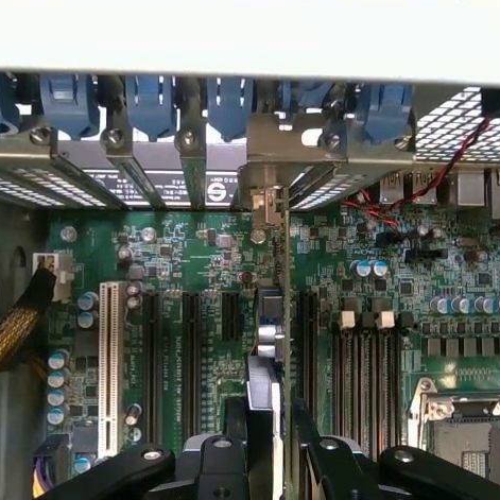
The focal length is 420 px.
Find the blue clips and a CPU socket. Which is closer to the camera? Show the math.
Blue clips: pixel (150, 102), depth ≈ 10.1 cm
CPU socket: pixel (473, 420), depth ≈ 22.9 cm
Comparison: 10.1 < 22.9
Answer: blue clips
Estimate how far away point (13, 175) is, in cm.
13.5
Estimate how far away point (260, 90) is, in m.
0.110
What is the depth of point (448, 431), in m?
0.227
